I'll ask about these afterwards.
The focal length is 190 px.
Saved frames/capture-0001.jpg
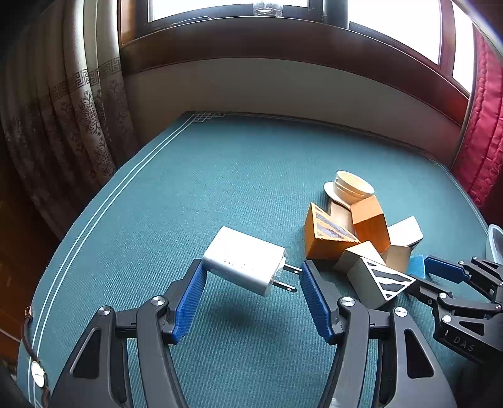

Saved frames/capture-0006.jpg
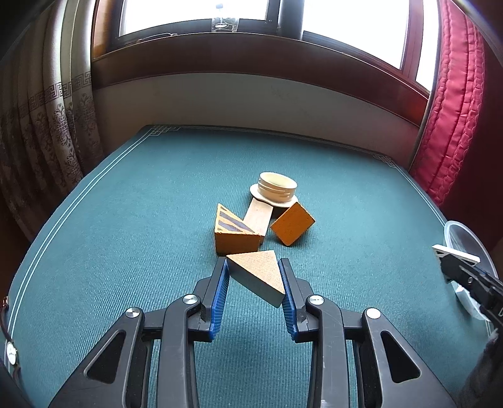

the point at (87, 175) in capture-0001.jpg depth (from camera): 48.9 cm
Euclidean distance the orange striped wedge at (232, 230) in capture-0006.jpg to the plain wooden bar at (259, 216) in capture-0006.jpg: 5.0 cm
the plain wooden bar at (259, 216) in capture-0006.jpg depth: 21.3 cm
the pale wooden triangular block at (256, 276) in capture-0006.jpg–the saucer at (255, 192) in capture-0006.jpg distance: 15.8 cm
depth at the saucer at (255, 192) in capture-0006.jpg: 24.4 cm
